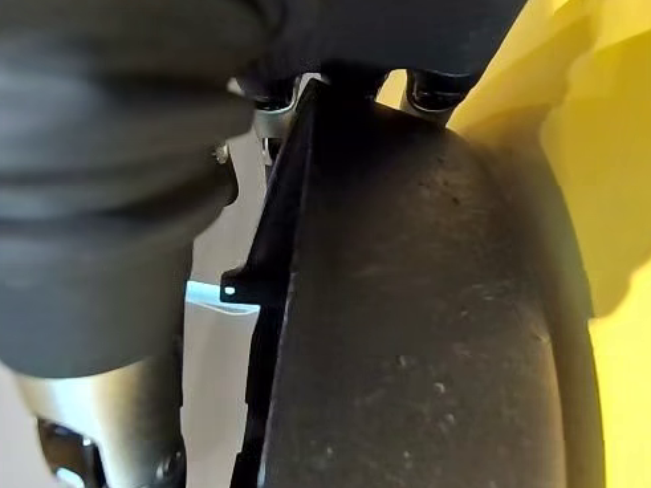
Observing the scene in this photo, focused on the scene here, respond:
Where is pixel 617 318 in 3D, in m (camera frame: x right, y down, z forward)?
(0.066, 0.017, 0.095)

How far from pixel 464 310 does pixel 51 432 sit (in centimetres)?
7.8

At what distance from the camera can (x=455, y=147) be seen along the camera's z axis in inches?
3.85

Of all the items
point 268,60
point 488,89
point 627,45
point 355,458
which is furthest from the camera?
point 488,89

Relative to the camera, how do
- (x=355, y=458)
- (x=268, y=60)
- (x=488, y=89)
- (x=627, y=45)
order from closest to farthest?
(x=355, y=458) → (x=268, y=60) → (x=627, y=45) → (x=488, y=89)

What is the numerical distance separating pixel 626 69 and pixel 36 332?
14.4 centimetres

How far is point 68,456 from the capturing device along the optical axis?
75 millimetres

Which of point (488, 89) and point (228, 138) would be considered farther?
point (488, 89)

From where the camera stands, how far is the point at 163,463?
0.086m

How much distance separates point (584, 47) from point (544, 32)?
1.8 cm

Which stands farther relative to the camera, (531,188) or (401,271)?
(531,188)

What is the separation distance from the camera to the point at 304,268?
0.070m

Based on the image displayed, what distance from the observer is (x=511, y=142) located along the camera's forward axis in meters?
0.137

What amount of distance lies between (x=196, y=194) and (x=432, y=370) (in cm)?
4.6

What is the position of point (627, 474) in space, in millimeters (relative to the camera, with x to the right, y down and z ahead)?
(62, 47, 83)

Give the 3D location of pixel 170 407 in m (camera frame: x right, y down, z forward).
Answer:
(-0.031, 0.033, 0.082)

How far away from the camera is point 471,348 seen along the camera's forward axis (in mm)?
71

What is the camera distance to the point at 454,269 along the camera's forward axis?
79mm

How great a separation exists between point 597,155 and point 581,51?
0.036m

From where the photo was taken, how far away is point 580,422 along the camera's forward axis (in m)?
0.095

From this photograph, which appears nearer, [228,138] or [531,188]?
[228,138]

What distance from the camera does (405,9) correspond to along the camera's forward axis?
7.4 cm
